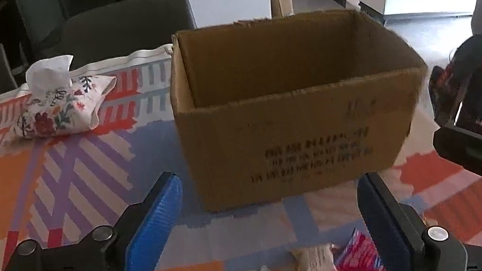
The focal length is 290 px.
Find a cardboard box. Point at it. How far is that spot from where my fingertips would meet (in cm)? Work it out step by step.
Where the fingertips would meet: pixel (268, 176), depth: about 13.1 cm
Cardboard box: pixel (295, 104), depth: about 22.0 cm
Forward = object depth - fingertip depth = 22.0 - 13.1 = 8.9 cm
Right of the fingertips: about 2.0 cm
Down from the fingertips: about -3.2 cm
Straight-line distance = sqrt(forward^2 + right^2 + down^2) = sqrt(8.9^2 + 2.0^2 + (-3.2)^2) = 9.7 cm
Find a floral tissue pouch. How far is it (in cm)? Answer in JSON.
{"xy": [65, 111], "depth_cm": 37.2}
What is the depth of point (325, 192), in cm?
31.0
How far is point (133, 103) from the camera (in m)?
0.462
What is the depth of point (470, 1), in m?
2.338
